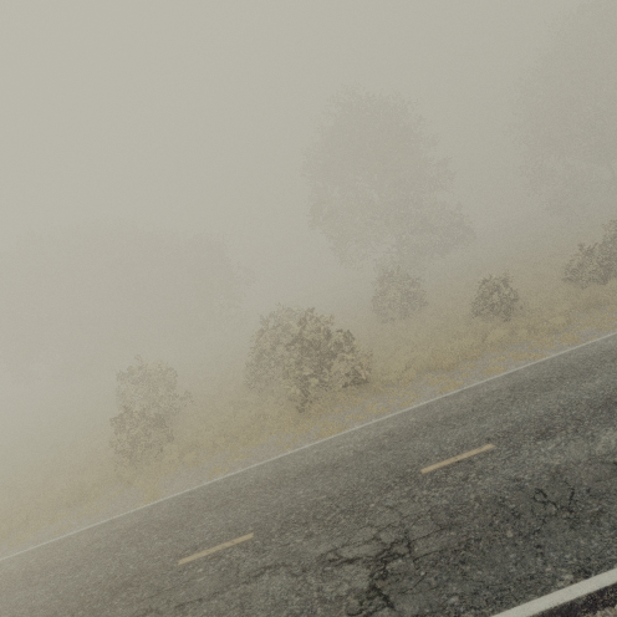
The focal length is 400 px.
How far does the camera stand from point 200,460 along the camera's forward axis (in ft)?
48.1

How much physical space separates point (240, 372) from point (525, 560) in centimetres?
2196

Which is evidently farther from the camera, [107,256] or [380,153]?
[107,256]

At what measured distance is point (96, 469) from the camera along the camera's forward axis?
1710 cm

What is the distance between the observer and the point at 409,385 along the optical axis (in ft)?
49.4

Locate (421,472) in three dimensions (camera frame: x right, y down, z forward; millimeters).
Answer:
(2558, 3741, 9269)

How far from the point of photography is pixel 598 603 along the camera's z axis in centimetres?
555

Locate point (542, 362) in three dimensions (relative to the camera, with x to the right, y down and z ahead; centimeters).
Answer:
(742, 171, 1293)

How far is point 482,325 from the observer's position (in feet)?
59.4

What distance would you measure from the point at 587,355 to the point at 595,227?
26.6 meters

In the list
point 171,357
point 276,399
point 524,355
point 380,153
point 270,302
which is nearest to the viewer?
point 524,355

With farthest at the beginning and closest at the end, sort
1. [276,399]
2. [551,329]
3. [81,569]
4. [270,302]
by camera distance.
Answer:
[270,302], [276,399], [551,329], [81,569]

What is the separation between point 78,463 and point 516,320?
2187 cm

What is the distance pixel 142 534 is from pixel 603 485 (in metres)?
10.7

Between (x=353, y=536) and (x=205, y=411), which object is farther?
(x=205, y=411)

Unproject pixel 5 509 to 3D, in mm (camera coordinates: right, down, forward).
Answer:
(-11762, 7779, 15166)

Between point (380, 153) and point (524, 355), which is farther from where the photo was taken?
point (380, 153)

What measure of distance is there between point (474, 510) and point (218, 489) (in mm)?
7285

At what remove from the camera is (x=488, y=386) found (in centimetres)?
1255

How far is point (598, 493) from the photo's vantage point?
23.4 ft
